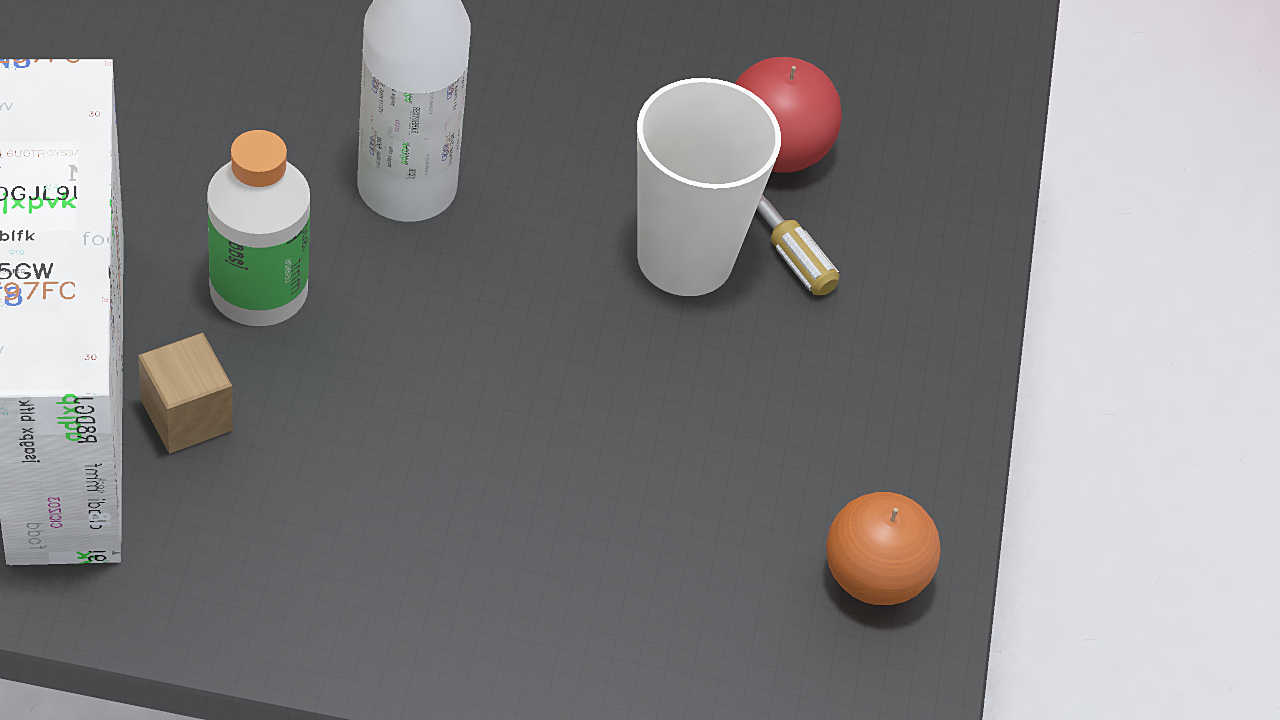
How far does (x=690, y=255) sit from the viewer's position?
1648 mm

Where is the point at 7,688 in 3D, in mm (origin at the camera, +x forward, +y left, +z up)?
(2164, 480, -249)

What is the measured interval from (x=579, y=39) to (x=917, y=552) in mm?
446

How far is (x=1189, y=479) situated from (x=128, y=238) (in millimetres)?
1068

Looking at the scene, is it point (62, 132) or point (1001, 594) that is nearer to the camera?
point (62, 132)

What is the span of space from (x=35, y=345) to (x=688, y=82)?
0.418 m

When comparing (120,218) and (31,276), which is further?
(120,218)

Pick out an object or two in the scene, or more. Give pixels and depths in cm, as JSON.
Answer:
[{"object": "screwdriver", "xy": [800, 251], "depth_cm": 169.1}, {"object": "block", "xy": [186, 392], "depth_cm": 155.2}]

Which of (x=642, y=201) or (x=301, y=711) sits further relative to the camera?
(x=642, y=201)

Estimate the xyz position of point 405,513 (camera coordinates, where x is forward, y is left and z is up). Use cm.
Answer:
(157.5, 12.9, -8.5)

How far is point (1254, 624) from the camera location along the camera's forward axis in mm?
2319

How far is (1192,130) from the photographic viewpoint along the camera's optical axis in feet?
8.646

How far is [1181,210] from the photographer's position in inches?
101.40

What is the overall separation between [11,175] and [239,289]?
17.2cm

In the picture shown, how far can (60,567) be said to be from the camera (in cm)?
153.2

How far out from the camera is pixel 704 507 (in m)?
1.599

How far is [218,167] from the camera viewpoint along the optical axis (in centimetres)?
170.7

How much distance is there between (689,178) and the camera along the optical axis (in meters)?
1.690
